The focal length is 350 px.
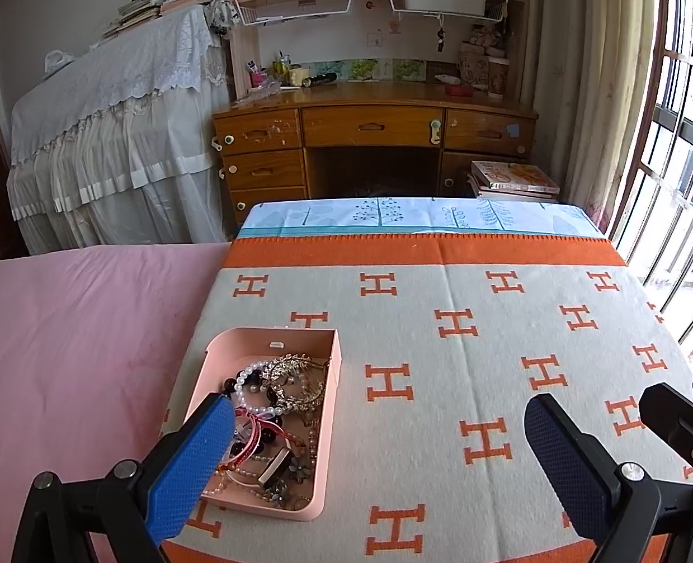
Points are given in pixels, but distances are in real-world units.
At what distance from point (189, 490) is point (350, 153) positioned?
1.44 meters

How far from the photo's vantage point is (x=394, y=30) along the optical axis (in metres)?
1.26

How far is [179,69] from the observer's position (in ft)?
3.38

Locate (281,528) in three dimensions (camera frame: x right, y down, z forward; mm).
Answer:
(-60, 204, 230)

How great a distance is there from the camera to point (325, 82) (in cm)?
139.0

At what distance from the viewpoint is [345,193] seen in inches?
60.11

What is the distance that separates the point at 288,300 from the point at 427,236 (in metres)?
0.24

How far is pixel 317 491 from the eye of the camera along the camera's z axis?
0.740 ft

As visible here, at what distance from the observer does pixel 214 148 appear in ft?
4.22

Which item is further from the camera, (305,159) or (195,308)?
(305,159)

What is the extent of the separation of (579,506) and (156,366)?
0.61 metres

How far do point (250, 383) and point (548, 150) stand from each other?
1.17 meters

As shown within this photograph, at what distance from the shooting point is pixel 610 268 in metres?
0.44

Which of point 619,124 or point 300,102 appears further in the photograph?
point 300,102

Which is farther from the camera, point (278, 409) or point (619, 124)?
point (619, 124)

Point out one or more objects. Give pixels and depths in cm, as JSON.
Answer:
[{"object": "blanket", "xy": [490, 368], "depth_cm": 33.4}]

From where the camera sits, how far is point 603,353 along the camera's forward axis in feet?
1.07

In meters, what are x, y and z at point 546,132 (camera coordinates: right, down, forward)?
(0.686, -0.540, 0.982)
